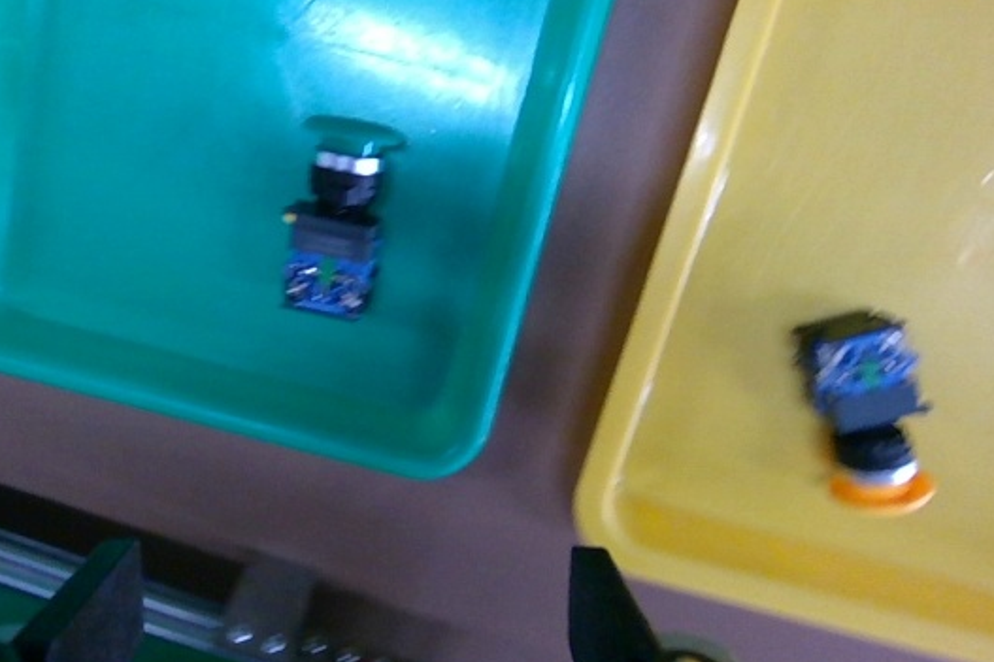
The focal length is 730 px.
**Question:** fingertips to the yellow tray at (844,187), forward component along the gripper's axis only?
**Answer:** Close to 5.7 inches.

**Question:** Is the yellow tray at (844,187) sitting left or right of the fingertips?
**Answer:** I'm going with right.

**Question:** Gripper vs the yellow tray at (844,187) in the camera picture: move up or move down to point straight at it?
**Answer:** Up from the camera's view.

